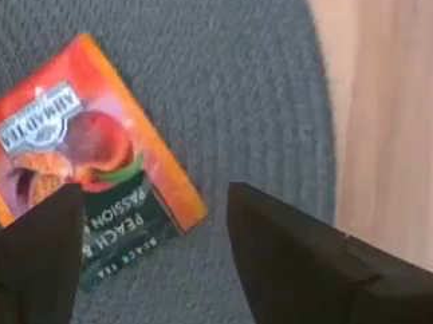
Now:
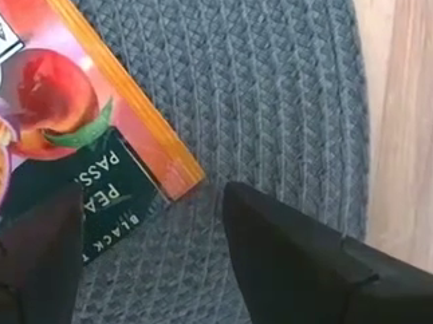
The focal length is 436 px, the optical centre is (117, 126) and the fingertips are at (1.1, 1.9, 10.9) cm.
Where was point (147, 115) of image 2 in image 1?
[167, 162]
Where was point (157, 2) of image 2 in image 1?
[178, 71]
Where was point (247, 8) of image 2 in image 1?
[245, 78]
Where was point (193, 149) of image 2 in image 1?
[200, 190]
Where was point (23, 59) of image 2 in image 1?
[83, 117]
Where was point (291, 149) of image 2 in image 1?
[275, 187]
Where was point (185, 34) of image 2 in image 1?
[197, 96]
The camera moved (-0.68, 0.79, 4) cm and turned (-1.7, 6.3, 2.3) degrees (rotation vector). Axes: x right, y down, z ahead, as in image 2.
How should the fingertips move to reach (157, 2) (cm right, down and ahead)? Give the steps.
In image 1: (178, 71)
Lens distortion: small
Corrected for the turn = (178, 71) rotated by (1.7, -6.3, -2.3) degrees = (127, 57)
Parallax in y = 57 - 2 = 55 px
Pixels from centre = 57 - 126 = -69 px
Depth = (focal length * move down - pixels from centre * move ahead) / parallax = (436 * 0.79 - (-69) * 4) / 55 = (344.44 - (-276)) / 55 = 620.44 / 55 = 11.3 cm
Right of the camera = (x - centre x) * depth / focal length = (157 - 117) * 11.3 / 436 = 1.0 cm
Down from the camera = (y - centre y) * depth / focal length = (2 - 126) * 11.3 / 436 = -3.2 cm
From the fingertips = (right, down, depth) - fingertips = (1.0, -3.2, 11.3) - (1.1, 1.9, 10.9) = (-0.1, -5.1, 0.4) cm
If I closed now, would that point be between the fingertips? no
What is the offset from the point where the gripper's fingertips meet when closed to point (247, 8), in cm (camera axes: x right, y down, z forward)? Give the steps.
In image 1: (245, 78)
Lens distortion: small
Corrected for the turn = (245, 78) rotated by (1.7, -6.3, -2.3) degrees = (193, 62)
Parallax in x = 193 - 247 = -54 px
Pixels from centre = 193 - 117 = 76 px
Depth = (focal length * move right - pixels from centre * move ahead) / parallax = (436 * (-0.68) - 76 * 4) / (-54) = (-296.48 - 304) / (-54) = -600.48 / (-54) = 11.1 cm
Right of the camera = (x - centre x) * depth / focal length = (247 - 117) * 11.1 / 436 = 3.3 cm
Down from the camera = (y - centre y) * depth / focal length = (8 - 126) * 11.1 / 436 = -3.0 cm
From the fingertips = (right, down, depth) - fingertips = (3.3, -3.0, 11.1) - (1.1, 1.9, 10.9) = (2.2, -4.9, 0.2) cm
If I closed now, would that point be between the fingertips? no
